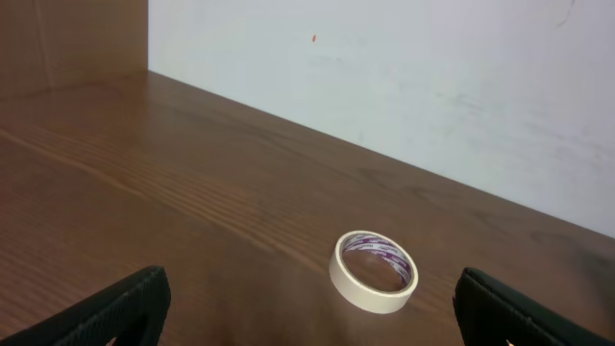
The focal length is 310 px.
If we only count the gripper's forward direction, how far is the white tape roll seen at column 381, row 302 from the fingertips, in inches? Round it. roughly 6 inches
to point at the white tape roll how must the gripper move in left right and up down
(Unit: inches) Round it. 3 inches right / 7 inches down
